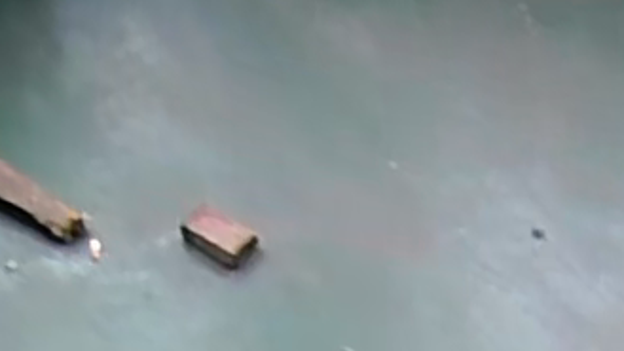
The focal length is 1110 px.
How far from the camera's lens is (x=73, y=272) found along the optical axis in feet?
5.908

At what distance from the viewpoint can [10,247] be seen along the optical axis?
1884 millimetres

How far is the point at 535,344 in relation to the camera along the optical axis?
5.465ft

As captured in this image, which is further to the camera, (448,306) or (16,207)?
(16,207)

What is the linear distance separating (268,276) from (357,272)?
0.141 m

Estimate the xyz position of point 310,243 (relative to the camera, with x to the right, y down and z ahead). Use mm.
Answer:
(-2, 111, 1819)

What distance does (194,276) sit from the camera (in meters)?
1.798

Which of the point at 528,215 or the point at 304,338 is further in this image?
the point at 528,215

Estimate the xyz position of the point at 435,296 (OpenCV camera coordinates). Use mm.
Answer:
(194, 191, 1741)

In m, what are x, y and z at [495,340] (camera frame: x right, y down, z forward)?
(0.278, 0.249, 1.666)

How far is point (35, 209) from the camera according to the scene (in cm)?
194.9

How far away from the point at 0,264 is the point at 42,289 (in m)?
0.111

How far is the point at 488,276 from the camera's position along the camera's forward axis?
1.775 metres

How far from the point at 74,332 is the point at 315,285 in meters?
0.364

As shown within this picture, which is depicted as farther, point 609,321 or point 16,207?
point 16,207

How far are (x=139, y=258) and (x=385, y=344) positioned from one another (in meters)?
0.438

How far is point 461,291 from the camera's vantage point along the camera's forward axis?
175.2 centimetres

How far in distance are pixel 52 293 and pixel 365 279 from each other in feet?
1.585

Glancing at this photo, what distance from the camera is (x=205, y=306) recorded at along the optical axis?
1726mm

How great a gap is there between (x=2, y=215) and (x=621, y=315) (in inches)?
41.44

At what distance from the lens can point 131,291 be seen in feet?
5.787
